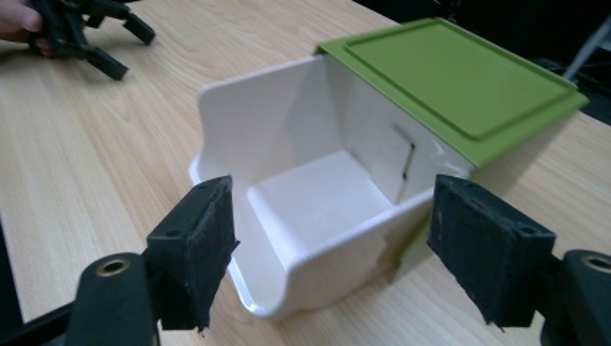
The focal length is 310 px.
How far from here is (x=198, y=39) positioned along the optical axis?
0.479 metres

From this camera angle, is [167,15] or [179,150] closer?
[179,150]

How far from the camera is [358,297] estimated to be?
0.238m

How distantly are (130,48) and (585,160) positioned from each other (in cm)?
60.3

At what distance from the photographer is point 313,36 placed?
20.14 inches

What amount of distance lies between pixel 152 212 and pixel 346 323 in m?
0.184

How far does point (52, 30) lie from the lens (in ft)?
1.171

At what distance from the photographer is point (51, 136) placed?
0.325 meters

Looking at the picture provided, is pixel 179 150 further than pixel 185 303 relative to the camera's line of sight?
Yes

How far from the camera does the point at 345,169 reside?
0.320 meters

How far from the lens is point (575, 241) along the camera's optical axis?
28.0 centimetres

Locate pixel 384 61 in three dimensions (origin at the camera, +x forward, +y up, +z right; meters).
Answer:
(0.248, 0.088, 0.063)

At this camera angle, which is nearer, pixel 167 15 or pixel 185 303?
pixel 185 303

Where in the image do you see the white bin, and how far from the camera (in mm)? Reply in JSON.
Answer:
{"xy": [310, 195], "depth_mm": 296}

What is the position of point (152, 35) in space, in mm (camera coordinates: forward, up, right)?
(452, 200, -222)

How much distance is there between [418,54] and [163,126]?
0.883ft

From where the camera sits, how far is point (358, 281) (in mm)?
230

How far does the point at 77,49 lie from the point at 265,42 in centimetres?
24.7
